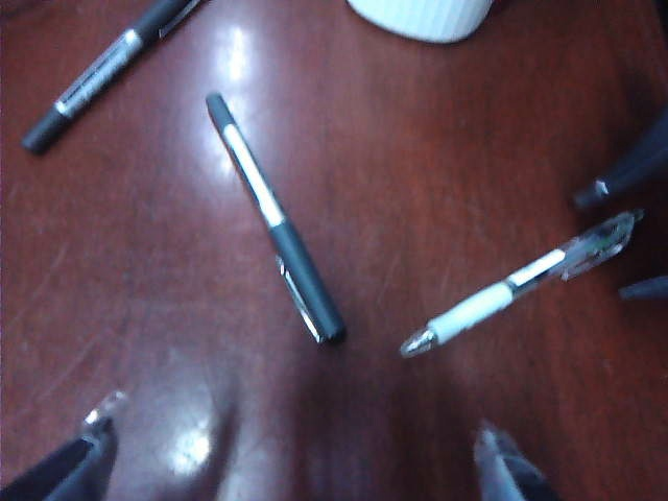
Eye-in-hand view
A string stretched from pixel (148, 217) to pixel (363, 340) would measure 114 mm.
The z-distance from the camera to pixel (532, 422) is 202 mm.
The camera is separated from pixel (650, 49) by 283 mm.
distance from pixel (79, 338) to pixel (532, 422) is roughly 193 mm
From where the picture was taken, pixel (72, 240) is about 213 mm away.
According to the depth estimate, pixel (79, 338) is 198 mm from the camera.
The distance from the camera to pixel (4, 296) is 201 mm.
